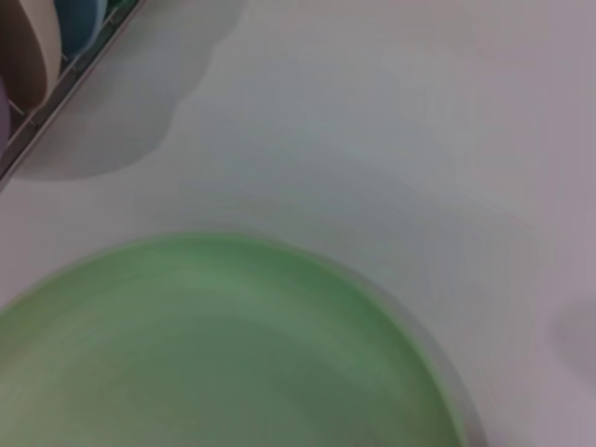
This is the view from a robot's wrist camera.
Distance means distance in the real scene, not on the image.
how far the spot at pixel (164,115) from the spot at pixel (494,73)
20.7 cm
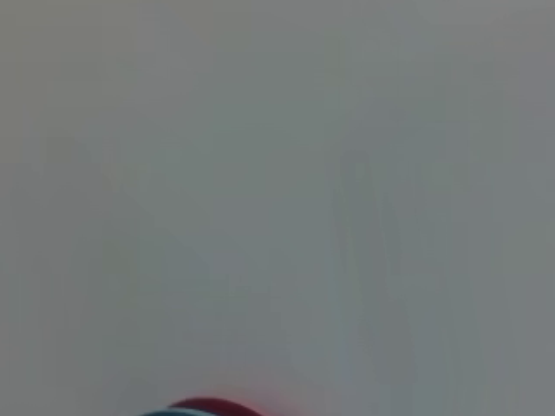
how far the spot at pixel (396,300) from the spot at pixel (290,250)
7.1 cm
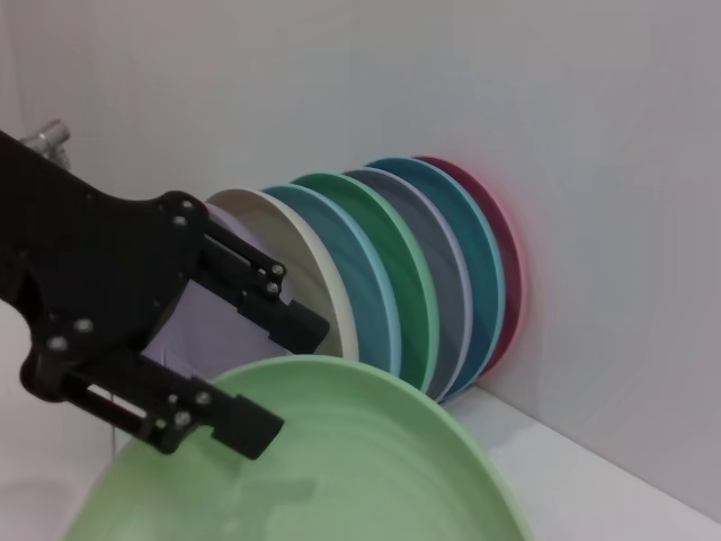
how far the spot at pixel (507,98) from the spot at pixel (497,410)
24.3 cm
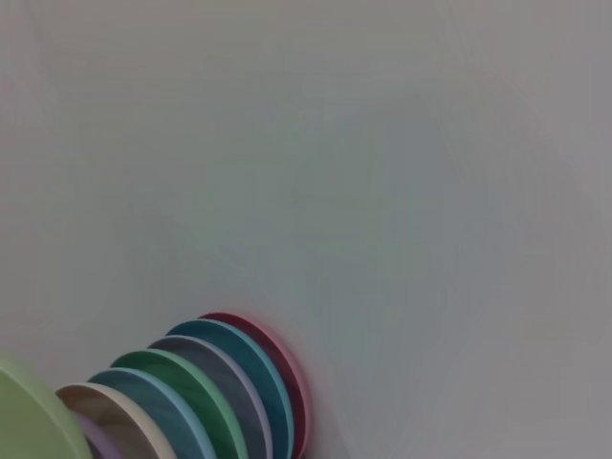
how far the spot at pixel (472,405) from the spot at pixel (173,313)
35.2 cm
